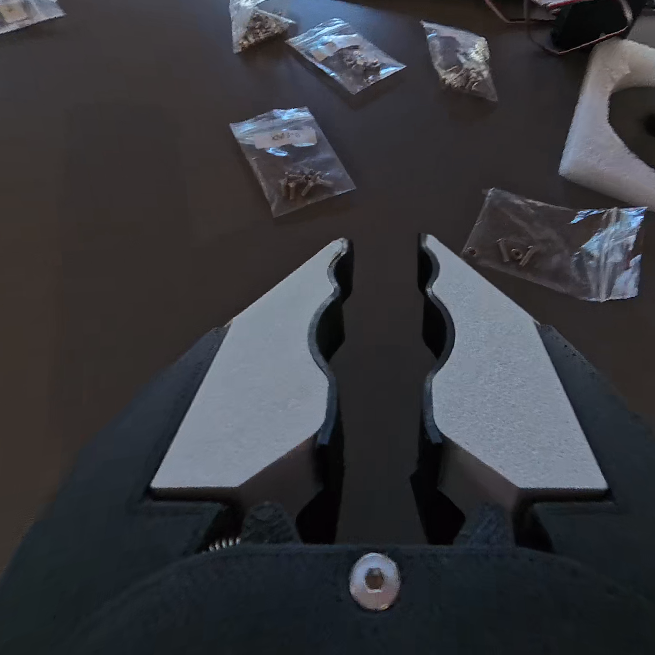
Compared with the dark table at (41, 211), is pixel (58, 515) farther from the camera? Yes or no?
No.
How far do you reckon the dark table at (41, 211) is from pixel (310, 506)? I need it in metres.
0.166
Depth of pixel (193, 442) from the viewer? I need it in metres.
0.077
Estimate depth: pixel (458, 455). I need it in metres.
0.069
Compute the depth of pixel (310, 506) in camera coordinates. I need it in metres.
0.151
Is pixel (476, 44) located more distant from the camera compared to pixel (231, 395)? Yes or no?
Yes.
